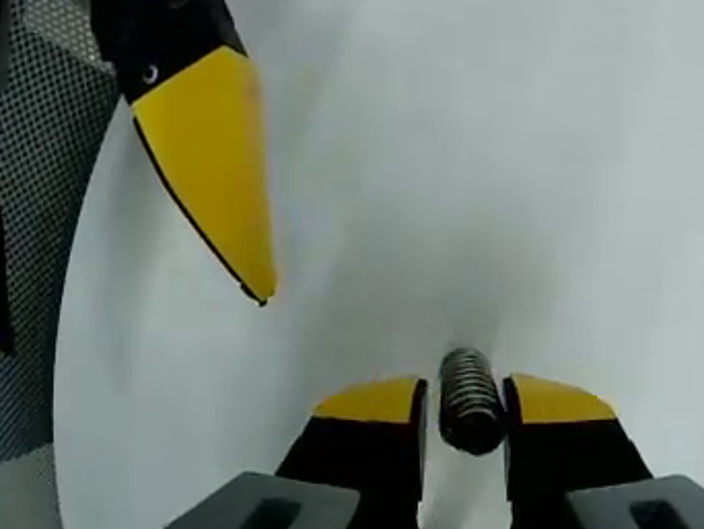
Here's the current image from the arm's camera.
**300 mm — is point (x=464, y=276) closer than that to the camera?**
Yes

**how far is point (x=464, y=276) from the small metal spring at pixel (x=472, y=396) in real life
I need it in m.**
~0.051 m

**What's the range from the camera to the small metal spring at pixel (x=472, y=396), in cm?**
~10.4 cm

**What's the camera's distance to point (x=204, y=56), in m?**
~0.064 m

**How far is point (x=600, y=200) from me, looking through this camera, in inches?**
~5.3 in

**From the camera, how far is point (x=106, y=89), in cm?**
~18.5 cm

